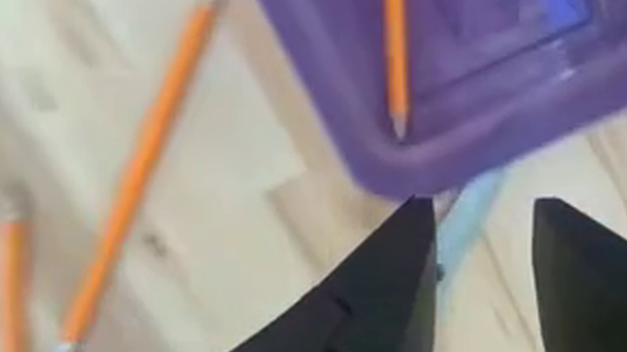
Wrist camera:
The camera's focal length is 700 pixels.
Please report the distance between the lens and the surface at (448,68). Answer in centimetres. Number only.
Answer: 27.1
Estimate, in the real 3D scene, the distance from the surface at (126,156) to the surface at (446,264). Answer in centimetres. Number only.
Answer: 14.0
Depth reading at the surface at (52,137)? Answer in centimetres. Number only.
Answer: 30.2
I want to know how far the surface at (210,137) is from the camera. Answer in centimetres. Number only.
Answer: 29.5
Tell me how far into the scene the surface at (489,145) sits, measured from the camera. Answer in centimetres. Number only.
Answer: 28.3
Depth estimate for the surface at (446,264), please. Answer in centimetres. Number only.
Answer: 30.3
